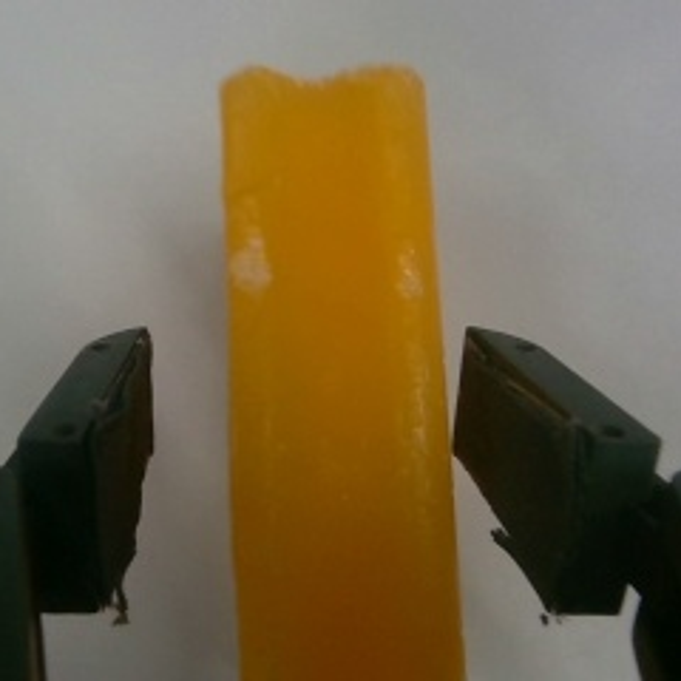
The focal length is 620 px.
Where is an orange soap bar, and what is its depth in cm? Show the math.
Pixel: (341, 461)
Edges: (231, 381), (444, 368)
Span in pixels = sqrt((444 - 231)^2 + (381 - 368)^2) = 213 px
Actual span: about 2.7 cm
Distance from the camera = focal length * actual span / span in pixels = 620 * 2.7 / 213 = 7.9 cm
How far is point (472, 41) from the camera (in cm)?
14.9
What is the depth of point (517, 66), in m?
0.15
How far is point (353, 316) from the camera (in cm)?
7.7
